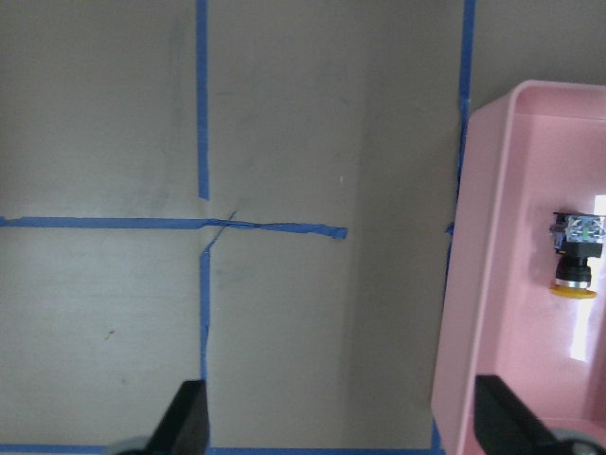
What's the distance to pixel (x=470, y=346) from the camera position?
Roughly 33.9cm from the viewpoint.
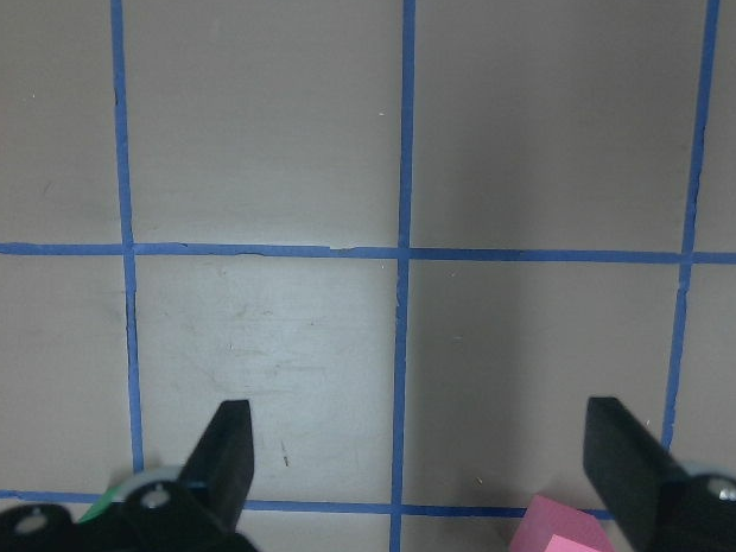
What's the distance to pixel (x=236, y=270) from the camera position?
Roughly 48.1cm from the viewpoint.
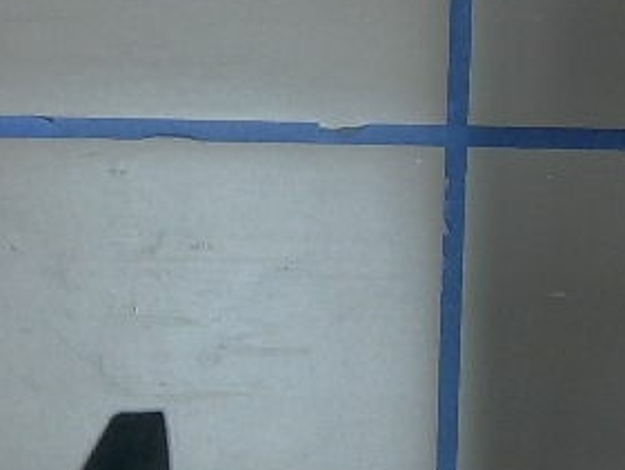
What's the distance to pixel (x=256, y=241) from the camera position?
Roughly 48.9cm from the viewpoint.
